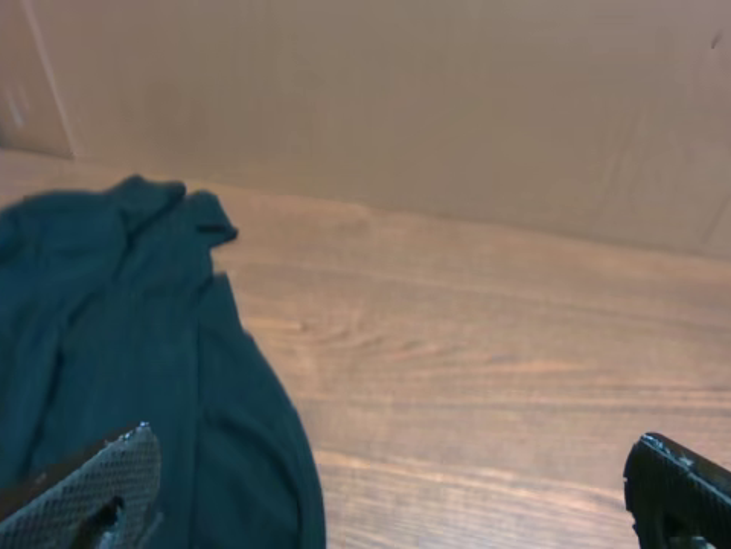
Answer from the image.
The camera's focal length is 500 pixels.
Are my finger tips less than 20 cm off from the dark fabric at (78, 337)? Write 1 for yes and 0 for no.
0
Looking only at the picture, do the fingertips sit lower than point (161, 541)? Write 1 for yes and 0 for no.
0
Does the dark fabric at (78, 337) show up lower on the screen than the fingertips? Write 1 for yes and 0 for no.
0
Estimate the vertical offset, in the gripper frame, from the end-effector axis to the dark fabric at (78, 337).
down: 12.2 cm
